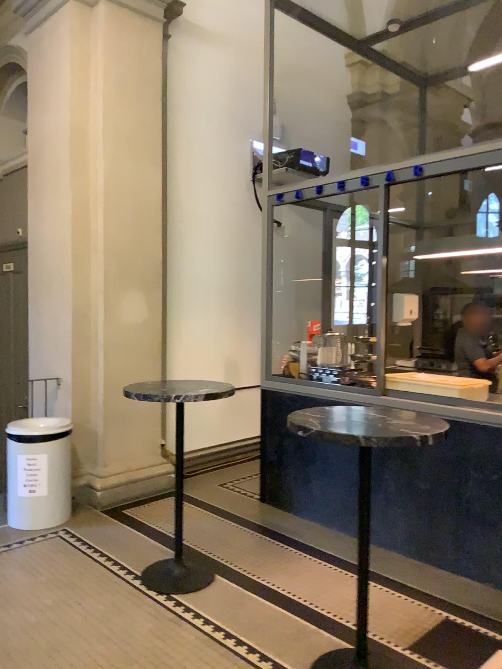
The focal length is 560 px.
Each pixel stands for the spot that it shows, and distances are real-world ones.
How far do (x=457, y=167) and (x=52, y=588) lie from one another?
3.35 meters

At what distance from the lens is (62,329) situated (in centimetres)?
449

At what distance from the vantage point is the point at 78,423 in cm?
447

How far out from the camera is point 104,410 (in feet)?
14.6

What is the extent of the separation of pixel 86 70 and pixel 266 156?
1608mm

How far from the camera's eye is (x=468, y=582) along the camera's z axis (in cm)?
318

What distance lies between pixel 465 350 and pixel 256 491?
2078 mm

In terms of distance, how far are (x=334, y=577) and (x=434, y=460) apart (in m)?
0.92

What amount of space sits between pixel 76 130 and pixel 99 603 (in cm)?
347

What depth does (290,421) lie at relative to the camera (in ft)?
7.53

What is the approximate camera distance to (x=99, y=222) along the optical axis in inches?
172

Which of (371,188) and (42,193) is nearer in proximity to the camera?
(371,188)

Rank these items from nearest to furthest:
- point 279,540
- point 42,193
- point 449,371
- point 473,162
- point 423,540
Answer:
1. point 473,162
2. point 423,540
3. point 279,540
4. point 449,371
5. point 42,193

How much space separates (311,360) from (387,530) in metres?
1.44

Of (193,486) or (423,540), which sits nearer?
(423,540)

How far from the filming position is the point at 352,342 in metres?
4.43

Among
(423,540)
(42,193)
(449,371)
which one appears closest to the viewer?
(423,540)

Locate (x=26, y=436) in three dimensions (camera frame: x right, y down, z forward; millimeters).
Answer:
(-1572, 768, 3902)

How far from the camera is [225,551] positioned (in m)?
3.56

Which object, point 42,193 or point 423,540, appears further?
point 42,193

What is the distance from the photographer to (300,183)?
13.7 ft

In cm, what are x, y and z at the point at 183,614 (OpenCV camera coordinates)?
(-34, 147, 284)

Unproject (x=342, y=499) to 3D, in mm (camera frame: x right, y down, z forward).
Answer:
(652, 1211, 3912)
